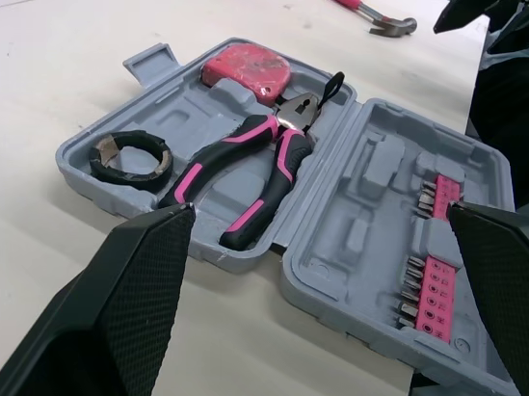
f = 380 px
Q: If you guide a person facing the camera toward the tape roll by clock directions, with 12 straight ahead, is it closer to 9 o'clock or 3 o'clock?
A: 3 o'clock
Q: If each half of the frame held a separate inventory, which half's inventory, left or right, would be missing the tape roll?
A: right
